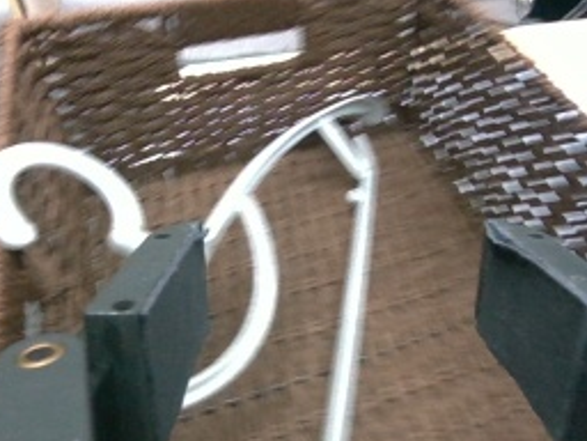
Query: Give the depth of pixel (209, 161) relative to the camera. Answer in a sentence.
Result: Pixel (209, 161) appears at a camera distance of 37 centimeters.
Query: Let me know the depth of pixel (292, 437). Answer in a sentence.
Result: Pixel (292, 437) has a depth from the camera of 24 centimeters.
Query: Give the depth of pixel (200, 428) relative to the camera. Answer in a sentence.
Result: The camera is separated from pixel (200, 428) by 25 centimeters.
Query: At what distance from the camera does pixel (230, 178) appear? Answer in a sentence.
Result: The distance from the camera to pixel (230, 178) comes out to 36 centimeters.
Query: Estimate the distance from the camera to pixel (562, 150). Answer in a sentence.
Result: Along the camera's viewing axis, pixel (562, 150) is 24 centimeters out.
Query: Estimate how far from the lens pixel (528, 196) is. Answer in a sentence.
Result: The z-distance from the camera to pixel (528, 196) is 28 centimeters.
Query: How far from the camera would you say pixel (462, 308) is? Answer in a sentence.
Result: The estimated depth of pixel (462, 308) from the camera is 29 centimeters.
